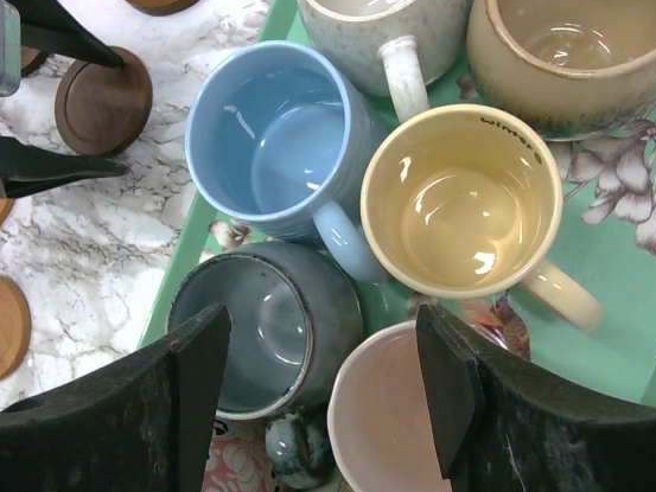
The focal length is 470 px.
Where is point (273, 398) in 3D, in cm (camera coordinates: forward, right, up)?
(25.2, -2.9, -8.3)

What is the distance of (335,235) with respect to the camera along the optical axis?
0.736 ft

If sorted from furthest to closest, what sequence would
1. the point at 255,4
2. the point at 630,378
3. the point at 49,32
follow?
1. the point at 255,4
2. the point at 49,32
3. the point at 630,378

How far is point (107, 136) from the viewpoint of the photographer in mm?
368

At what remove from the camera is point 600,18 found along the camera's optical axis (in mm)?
248

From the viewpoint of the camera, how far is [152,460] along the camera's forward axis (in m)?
0.087

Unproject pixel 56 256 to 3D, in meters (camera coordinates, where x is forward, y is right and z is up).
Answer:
(0.382, -0.219, -0.009)

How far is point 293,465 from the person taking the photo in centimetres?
21.8

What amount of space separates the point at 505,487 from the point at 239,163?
25.1 cm

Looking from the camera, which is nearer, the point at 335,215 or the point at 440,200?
the point at 335,215

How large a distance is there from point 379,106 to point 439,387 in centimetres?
22.1

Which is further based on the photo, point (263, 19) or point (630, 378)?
point (263, 19)

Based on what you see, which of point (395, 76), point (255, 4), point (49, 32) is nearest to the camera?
point (395, 76)

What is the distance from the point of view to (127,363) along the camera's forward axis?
0.097 m

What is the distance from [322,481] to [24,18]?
0.324m

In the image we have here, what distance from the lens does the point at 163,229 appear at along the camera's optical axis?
35.3 centimetres

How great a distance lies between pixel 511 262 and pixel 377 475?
5.37 inches

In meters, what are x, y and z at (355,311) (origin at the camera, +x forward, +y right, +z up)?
(0.255, 0.015, -0.036)

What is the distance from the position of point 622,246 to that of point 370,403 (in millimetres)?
167

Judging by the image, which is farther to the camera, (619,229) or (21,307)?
(21,307)

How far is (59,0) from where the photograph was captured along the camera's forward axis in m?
0.405

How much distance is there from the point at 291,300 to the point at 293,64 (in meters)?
0.141

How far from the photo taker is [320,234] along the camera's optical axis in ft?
0.755
